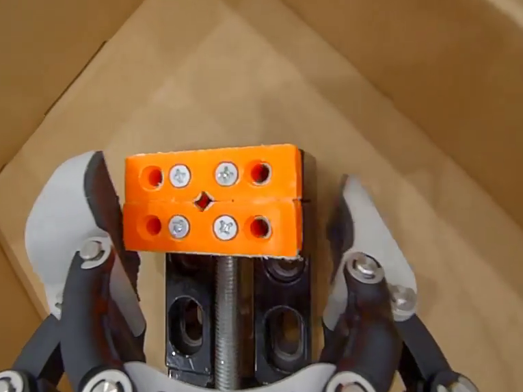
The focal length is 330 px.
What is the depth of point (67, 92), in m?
0.175
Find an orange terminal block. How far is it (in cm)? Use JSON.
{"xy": [230, 202], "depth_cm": 9.6}
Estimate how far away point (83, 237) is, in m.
0.094
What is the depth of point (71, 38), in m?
0.151
